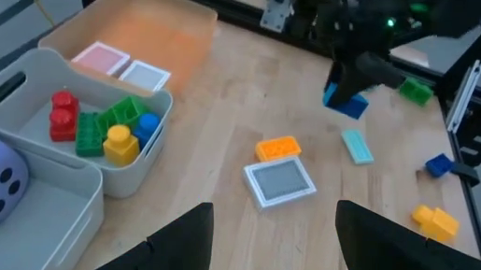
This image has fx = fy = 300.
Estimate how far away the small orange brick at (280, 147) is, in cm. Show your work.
True span ≈ 6.9 cm
Endpoints: (256, 153), (298, 144)
Apparent span = √((298 - 256)² + (153 - 144)²) = 43 px
Depth = focal length × true span / apparent span = 300 × 6.9 / 43 = 48.1 cm
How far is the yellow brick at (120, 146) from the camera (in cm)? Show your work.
True span ≈ 4.2 cm
Endpoints: (103, 146), (138, 146)
Apparent span = 138 - 103 = 35 px
Depth = focal length × true span / apparent span = 300 × 4.2 / 35 = 36.0 cm
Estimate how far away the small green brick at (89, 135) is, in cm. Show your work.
True span ≈ 2.9 cm
Endpoints: (77, 135), (100, 135)
Apparent span = 100 - 77 = 23 px
Depth = focal length × true span / apparent span = 300 × 2.9 / 23 = 37.8 cm
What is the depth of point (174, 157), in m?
0.435
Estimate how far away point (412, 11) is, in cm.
35.4
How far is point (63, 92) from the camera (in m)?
0.405
